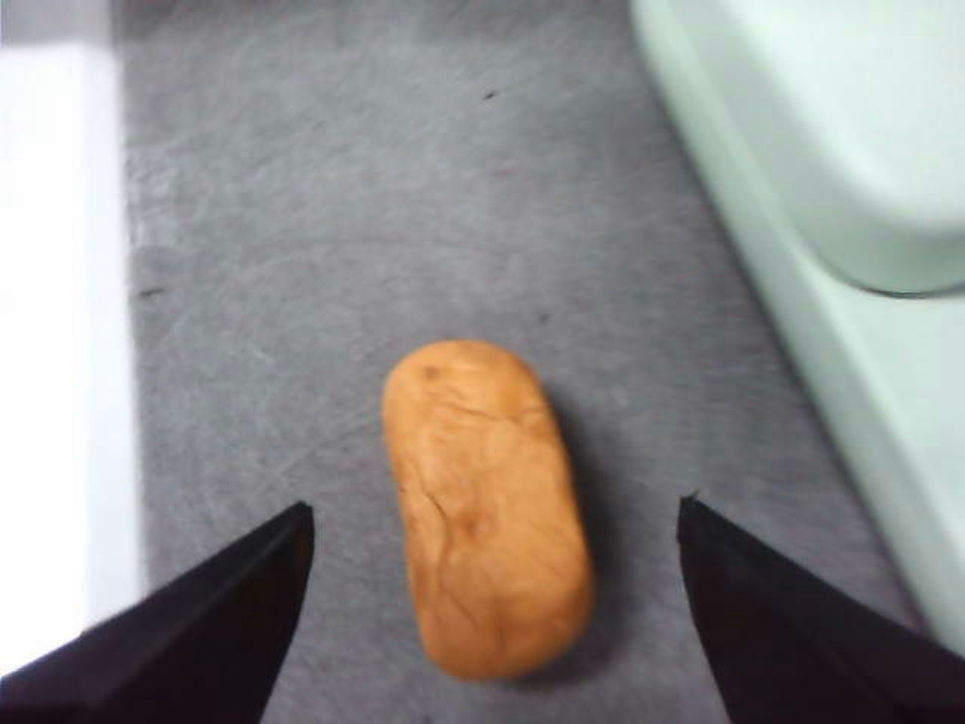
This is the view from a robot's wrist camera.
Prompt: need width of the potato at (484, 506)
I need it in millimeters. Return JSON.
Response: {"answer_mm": 45}

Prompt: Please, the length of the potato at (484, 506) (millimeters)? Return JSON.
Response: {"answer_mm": 91}

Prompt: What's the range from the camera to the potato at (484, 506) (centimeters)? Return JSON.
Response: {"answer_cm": 17.2}

